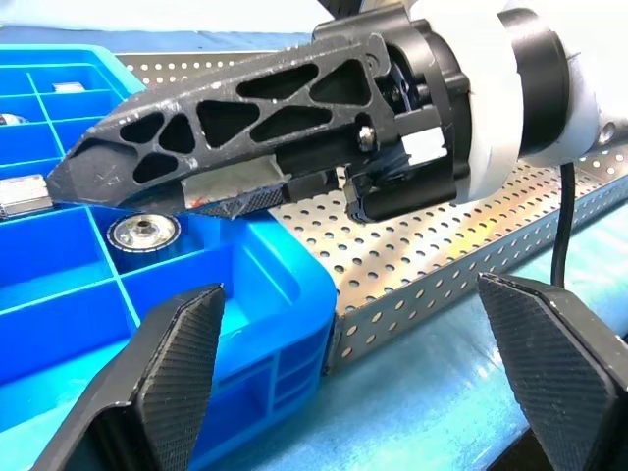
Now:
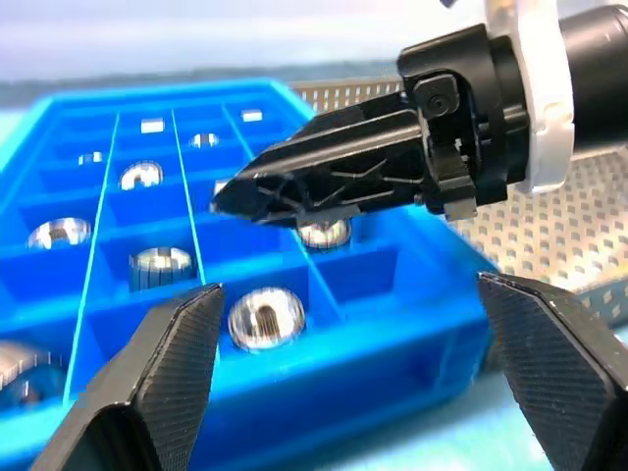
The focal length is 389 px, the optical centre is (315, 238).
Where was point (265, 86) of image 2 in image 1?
[85, 52]
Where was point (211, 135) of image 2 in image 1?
[8, 116]
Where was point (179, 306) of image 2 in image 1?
on the gripper
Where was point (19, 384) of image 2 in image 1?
out of view
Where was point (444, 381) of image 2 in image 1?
[280, 402]
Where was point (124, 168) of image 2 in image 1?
out of view
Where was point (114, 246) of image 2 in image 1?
out of view
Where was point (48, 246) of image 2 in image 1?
out of view
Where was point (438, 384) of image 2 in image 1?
[273, 407]
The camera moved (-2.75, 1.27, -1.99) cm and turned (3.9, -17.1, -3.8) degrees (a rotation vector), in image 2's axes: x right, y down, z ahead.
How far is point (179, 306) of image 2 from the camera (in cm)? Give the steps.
In image 1: it moves with the camera, so can't triangulate
Estimated depth ≈ 8.2 cm
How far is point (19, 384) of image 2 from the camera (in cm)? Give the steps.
In image 1: out of view, so can't triangulate
Estimated depth ≈ 13.3 cm
